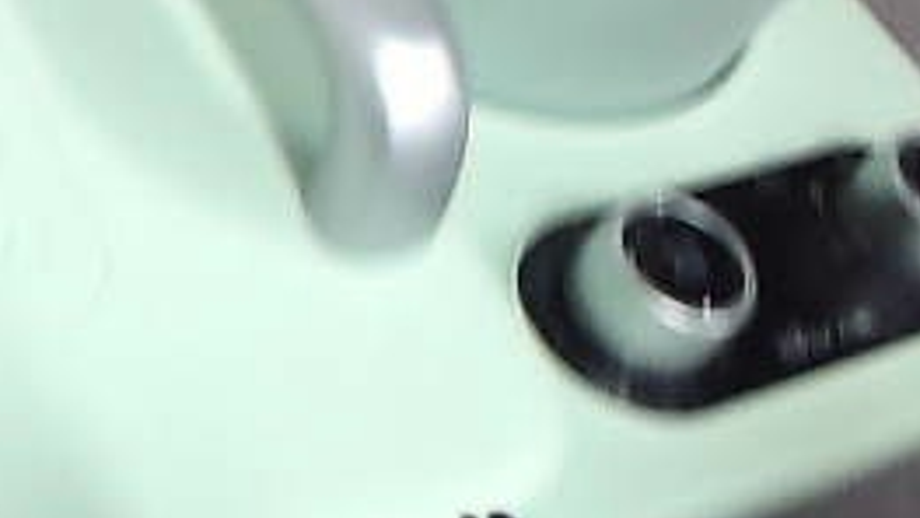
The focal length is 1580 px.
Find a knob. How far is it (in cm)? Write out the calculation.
Position in the image: (662, 285)
Edge pixels: (601, 220), (725, 344)
Span in the image = √((725 − 601)² + (344 − 220)²) = 175 px
Real span ≈ 3.3 cm
Depth = focal length × real span / span in the image = 1580 × 3.3 / 175 = 29.8 cm
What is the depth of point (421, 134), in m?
0.250
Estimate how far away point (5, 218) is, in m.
0.253
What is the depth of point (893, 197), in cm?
35.1
